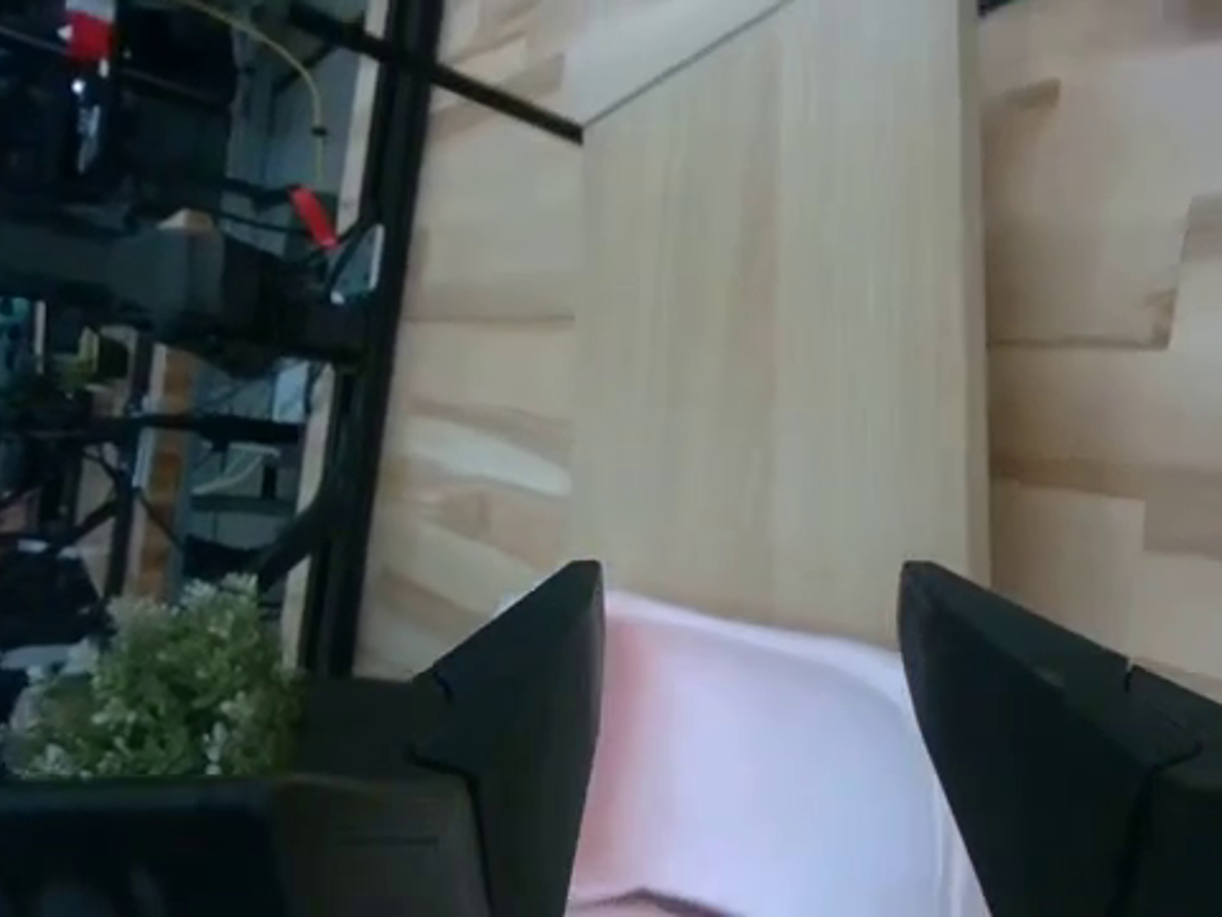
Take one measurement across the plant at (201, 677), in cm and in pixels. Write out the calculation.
Real size ≈ 14.8 cm
Opposite edges: (33, 681), (295, 676)
Size in the image = √((295 - 33)² + (681 - 676)²) = 262 px
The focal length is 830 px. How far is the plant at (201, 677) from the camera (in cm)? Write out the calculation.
Depth = focal length · real size / size in the image = 830 · 14.8 / 262 = 46.9 cm
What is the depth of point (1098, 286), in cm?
25.0
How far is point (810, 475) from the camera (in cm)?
26.7
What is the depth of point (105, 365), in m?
1.67
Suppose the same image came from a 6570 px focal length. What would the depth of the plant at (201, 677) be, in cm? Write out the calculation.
Depth = focal length · real size / size in the image = 6570 · 14.8 / 262 = 371.1 cm
